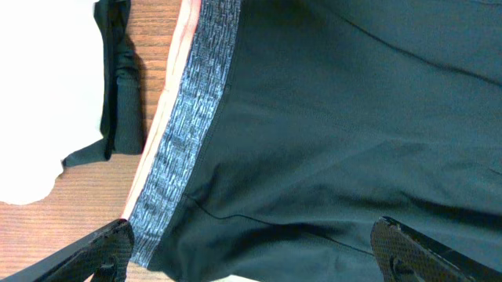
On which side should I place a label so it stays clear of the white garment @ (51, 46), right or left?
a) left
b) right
b
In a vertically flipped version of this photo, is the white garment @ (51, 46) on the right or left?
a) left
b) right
a
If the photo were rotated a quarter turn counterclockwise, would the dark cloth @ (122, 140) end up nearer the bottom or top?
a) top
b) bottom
b
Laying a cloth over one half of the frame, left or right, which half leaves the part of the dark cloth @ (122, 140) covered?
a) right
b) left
b
